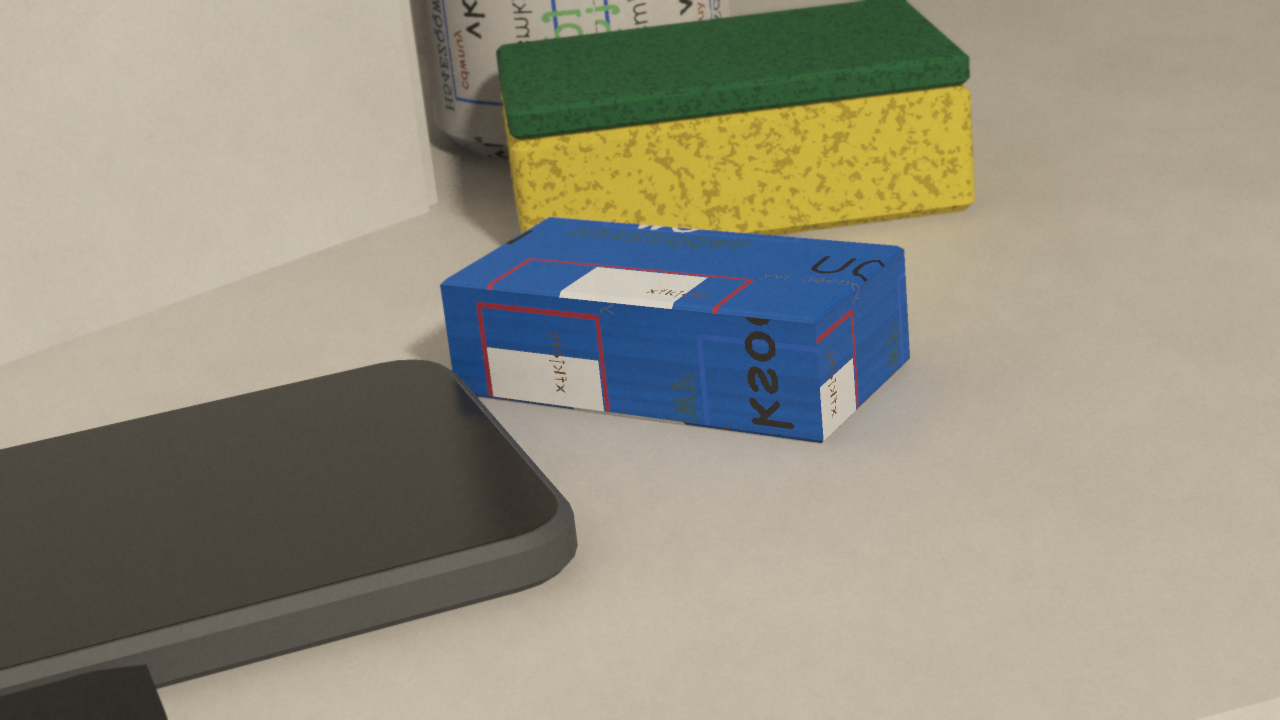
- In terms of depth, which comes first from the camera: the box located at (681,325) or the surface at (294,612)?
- The surface at (294,612) is closer.
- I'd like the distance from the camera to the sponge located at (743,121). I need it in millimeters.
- That's 395 mm.
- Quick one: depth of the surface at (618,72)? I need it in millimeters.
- It's roughly 409 mm from the lens.
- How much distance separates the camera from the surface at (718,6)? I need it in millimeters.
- Somewhere near 471 mm.
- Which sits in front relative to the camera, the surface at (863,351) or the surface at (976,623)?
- the surface at (976,623)
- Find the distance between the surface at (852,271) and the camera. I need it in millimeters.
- The depth is 322 mm.
